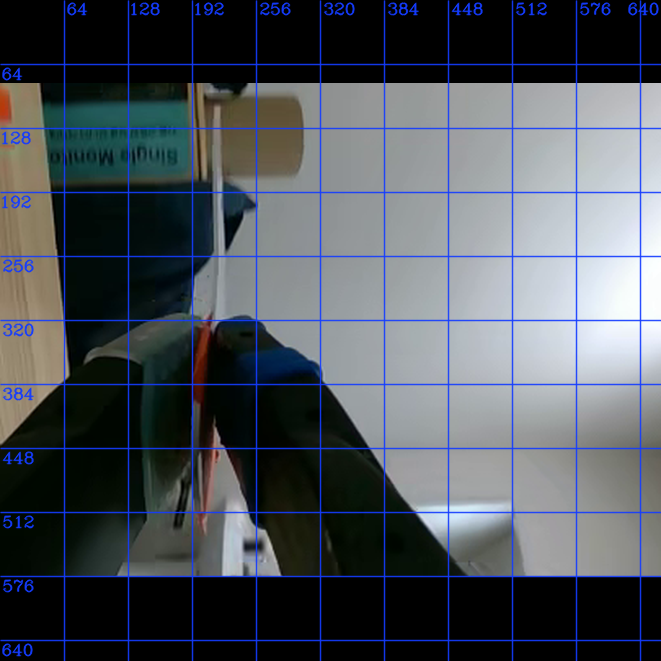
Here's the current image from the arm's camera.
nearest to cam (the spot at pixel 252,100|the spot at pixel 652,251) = spot at pixel 252,100
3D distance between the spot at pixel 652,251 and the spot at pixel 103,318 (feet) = 4.3
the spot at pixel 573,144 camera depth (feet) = 4.0
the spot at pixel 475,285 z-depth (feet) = 5.2
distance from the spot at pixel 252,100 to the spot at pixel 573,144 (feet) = 2.6
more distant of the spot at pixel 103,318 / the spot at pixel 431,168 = spot at pixel 431,168
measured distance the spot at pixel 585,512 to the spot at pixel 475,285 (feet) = 4.4
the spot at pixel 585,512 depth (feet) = 8.2
